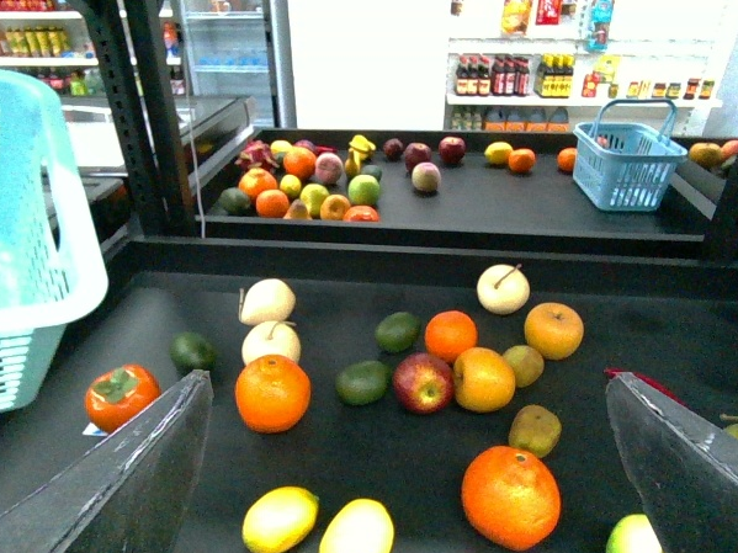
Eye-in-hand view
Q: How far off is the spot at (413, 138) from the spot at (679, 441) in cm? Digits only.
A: 170.5
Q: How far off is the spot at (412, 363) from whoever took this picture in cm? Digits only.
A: 66.7
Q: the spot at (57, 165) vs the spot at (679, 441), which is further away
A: spot at (57, 165)
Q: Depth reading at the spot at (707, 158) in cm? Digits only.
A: 153.2
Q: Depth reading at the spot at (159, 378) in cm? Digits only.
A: 73.2
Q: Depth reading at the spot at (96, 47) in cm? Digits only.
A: 81.6
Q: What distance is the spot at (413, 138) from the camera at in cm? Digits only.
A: 170.5
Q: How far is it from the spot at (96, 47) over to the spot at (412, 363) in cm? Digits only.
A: 73.7
